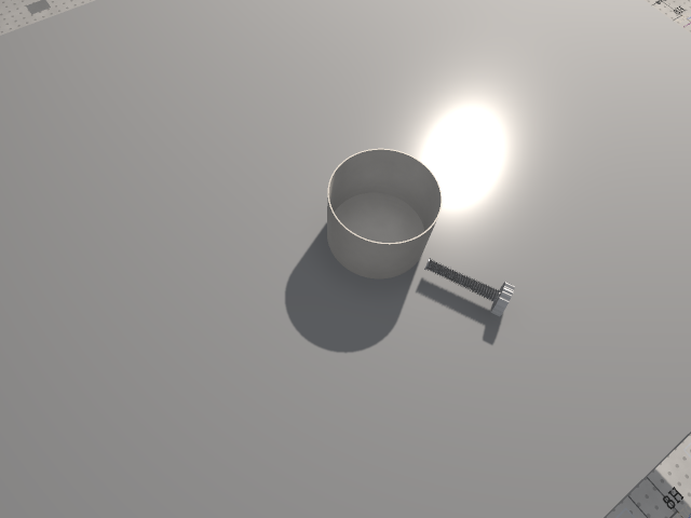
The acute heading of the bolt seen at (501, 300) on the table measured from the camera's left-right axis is 27°.
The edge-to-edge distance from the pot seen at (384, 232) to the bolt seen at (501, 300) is 1.1 cm.
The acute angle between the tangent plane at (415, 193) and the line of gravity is 1°.
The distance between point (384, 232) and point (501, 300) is 15.9 cm.
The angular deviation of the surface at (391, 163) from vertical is 1°.
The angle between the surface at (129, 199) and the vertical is 90°.
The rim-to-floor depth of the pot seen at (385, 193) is 8.2 cm.
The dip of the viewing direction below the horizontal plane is 62°.
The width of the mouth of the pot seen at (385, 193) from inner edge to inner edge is 12.1 cm.
